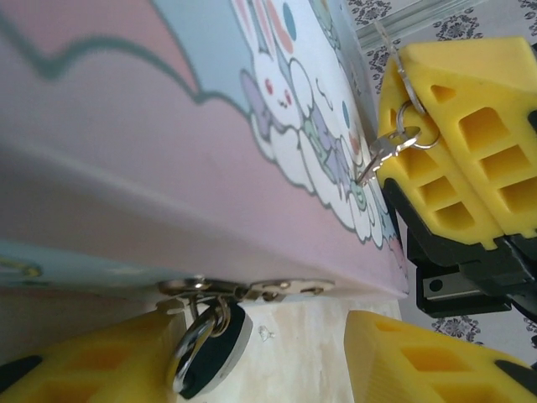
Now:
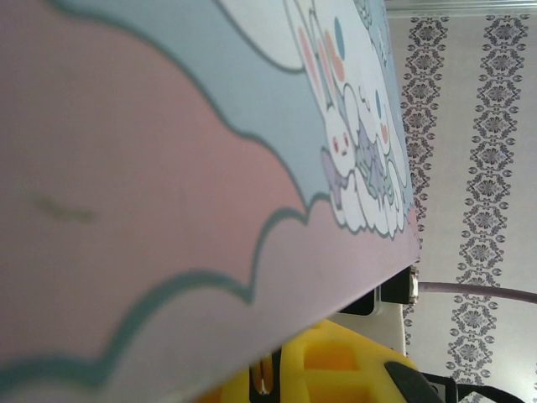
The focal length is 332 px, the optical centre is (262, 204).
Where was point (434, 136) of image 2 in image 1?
hidden
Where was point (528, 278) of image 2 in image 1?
out of view
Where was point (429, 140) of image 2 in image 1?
hidden
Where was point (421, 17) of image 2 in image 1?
[443, 19]
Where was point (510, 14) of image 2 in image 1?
out of view
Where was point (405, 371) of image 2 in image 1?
on the gripper
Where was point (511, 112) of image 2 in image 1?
out of view
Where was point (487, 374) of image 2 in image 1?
out of view
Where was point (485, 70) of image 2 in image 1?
out of view
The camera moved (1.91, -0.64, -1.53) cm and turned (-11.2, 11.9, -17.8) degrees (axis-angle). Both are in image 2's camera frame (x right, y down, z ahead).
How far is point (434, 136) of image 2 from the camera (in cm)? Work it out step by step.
In image 1: hidden, so can't triangulate
Depth by eye ≈ 63.5 cm
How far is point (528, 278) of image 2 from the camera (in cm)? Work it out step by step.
In image 1: out of view, so can't triangulate
Depth by eye ≈ 57.1 cm
